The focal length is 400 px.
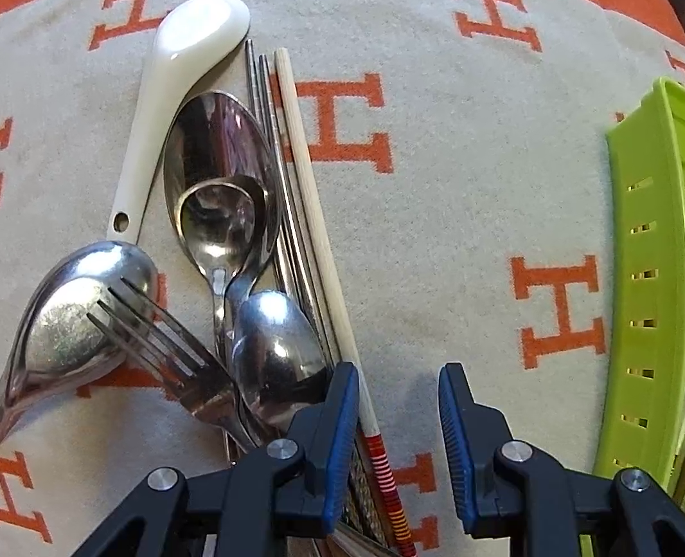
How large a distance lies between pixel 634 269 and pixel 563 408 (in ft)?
0.221

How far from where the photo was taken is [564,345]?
0.470 ft

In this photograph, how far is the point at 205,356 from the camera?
0.412 ft

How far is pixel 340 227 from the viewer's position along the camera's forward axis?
0.138 meters

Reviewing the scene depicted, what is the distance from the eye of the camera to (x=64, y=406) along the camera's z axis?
12.2 cm

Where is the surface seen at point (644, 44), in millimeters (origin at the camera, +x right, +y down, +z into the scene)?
(194, -158, 169)

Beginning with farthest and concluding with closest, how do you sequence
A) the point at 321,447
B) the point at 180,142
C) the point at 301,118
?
the point at 301,118 > the point at 180,142 > the point at 321,447

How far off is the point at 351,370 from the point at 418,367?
0.110 ft

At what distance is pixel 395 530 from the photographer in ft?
0.414

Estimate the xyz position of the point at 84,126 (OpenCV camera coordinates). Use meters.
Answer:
(-0.111, -0.062, 0.131)

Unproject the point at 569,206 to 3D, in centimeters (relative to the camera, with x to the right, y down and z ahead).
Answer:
(9.7, -3.1, 14.9)

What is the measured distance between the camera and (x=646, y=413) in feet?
0.377

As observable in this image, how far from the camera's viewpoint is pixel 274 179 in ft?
0.421

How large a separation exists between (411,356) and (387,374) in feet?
0.035

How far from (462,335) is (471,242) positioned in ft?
0.115

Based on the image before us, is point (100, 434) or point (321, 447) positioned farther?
point (100, 434)

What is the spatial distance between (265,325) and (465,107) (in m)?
0.116

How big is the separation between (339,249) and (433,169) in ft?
0.156

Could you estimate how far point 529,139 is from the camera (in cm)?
15.0

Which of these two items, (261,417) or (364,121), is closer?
(261,417)

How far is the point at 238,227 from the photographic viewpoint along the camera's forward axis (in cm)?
12.4

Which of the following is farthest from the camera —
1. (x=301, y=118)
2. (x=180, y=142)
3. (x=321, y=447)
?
(x=301, y=118)
